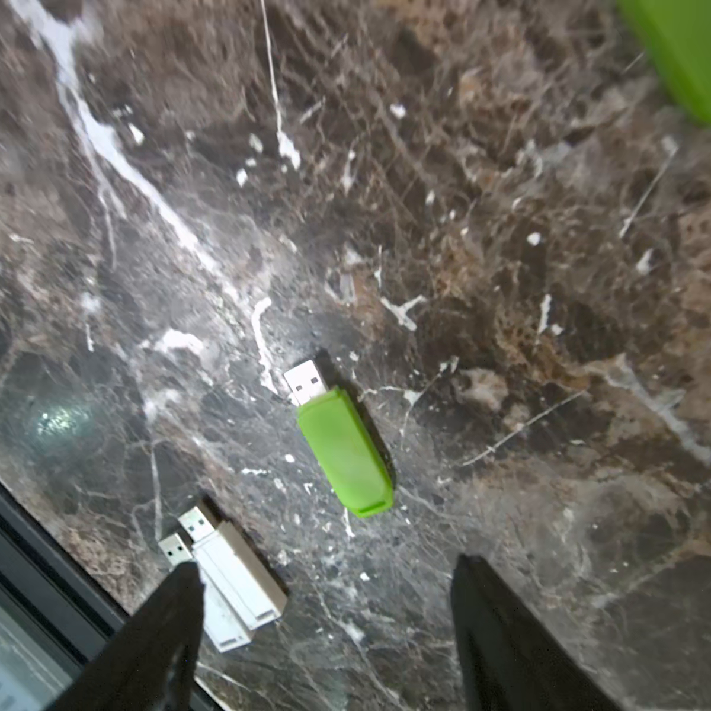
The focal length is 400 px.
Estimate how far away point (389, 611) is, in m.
0.157
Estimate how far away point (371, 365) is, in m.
0.134
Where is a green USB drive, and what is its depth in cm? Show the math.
Location: (329, 420)
Edges: (300, 364), (375, 513)
Size in pixels = √((375 - 300)² + (513 - 364)²) = 167 px
Physical size ≈ 5.5 cm
Distance from the camera = focal length × physical size / size in pixels = 400 × 5.5 / 167 = 13.2 cm
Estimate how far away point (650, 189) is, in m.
0.105
